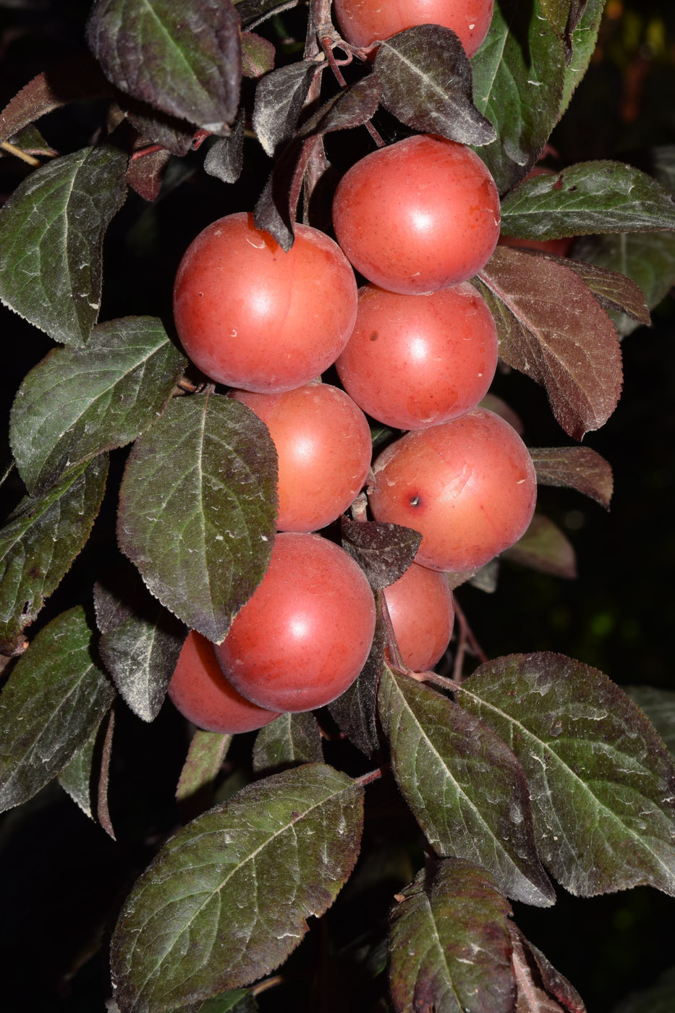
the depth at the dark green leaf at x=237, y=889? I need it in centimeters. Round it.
27 centimeters
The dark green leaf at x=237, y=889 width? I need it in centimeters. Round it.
3 centimeters
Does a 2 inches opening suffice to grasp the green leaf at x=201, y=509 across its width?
yes
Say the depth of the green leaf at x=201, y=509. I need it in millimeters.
256 millimeters
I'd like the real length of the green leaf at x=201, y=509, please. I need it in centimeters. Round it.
5 centimeters
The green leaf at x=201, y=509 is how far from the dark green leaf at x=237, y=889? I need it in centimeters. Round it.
8 centimeters
